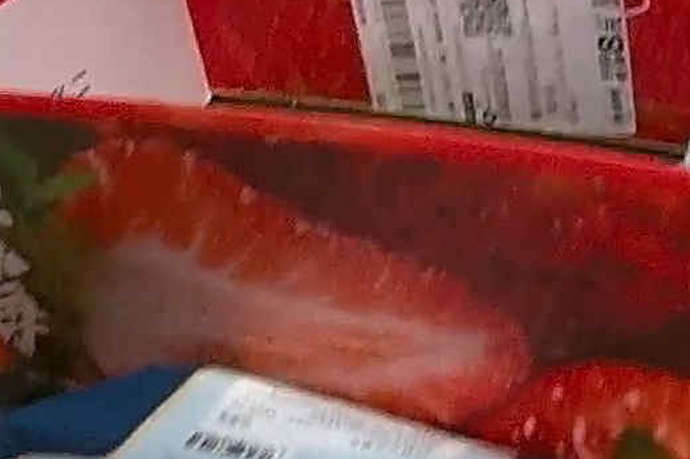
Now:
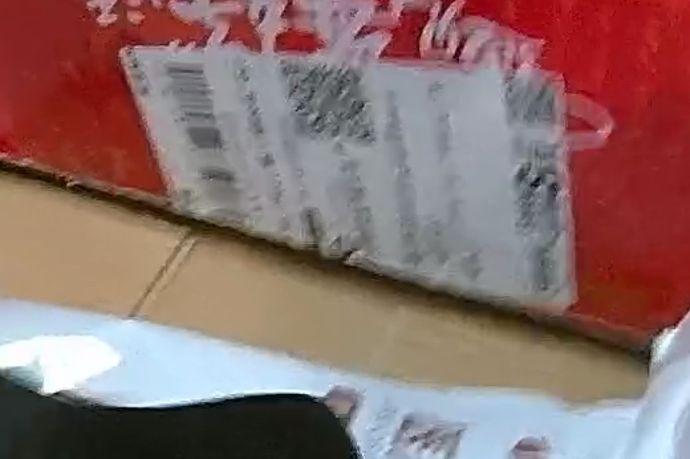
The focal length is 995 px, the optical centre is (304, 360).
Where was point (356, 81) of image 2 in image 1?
out of view
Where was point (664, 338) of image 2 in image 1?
[689, 143]
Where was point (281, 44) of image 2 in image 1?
out of view
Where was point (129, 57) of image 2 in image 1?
out of view
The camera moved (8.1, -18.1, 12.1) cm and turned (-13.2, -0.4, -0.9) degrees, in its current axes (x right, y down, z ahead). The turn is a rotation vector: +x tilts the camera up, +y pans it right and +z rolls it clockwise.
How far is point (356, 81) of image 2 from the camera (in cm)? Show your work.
Same point in image 1: out of view, so can't triangulate
Depth by eye: about 24.6 cm
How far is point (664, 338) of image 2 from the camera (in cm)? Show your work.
Same point in image 1: (689, 143)
Lens distortion: too large to triangulate
Depth by eye: about 25.9 cm
